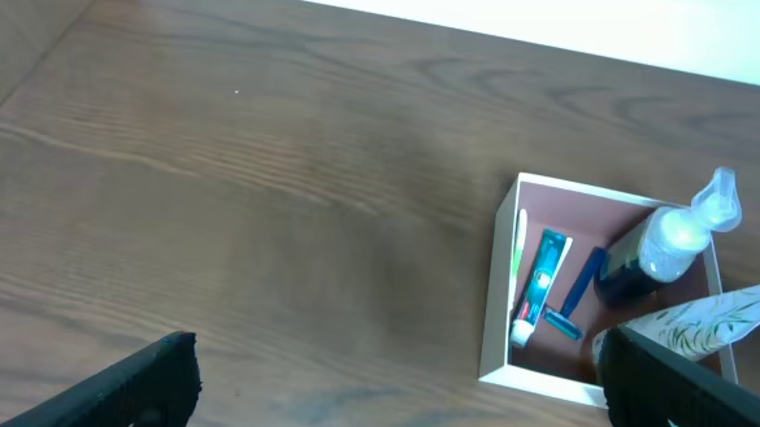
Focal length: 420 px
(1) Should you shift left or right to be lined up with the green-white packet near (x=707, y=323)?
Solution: Right
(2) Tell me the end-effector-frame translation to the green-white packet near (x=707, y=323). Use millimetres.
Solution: Right 231 millimetres, then down 141 millimetres, then forward 164 millimetres
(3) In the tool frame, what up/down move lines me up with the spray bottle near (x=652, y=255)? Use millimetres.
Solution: Down 133 millimetres
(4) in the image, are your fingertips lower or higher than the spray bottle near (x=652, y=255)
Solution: Lower
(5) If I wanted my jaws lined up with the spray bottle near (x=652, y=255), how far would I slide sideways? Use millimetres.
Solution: Right 232 millimetres
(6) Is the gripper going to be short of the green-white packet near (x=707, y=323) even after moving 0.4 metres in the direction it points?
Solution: Nope
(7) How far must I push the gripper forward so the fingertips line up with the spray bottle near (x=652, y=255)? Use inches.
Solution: 9.6 inches
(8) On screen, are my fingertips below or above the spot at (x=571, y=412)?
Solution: Above
